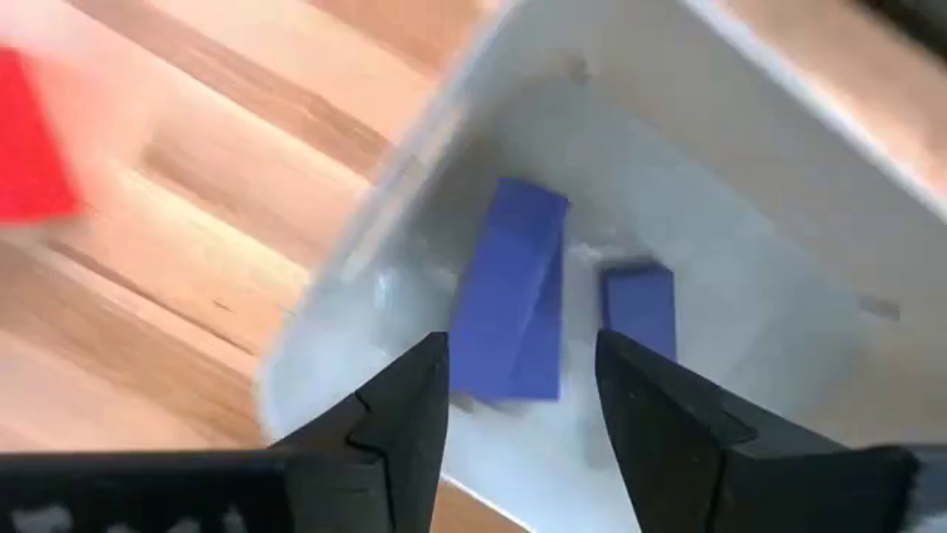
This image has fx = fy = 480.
What's the left-right and up-down distance between where the gripper is pointing and the red block at column 37, row 193? Measure in mm. Answer in JSON. Count right and down as positive.
Answer:
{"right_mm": -172, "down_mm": -21}
So is the purple-blue block at column 637, row 283 left of the fingers, or right of them? Answer in JSON.
Answer:
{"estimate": "right"}
how far forward must the claw go to be level with the purple-blue block at column 637, row 283
Measure in mm. Answer in JSON.
Answer:
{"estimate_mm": 71}
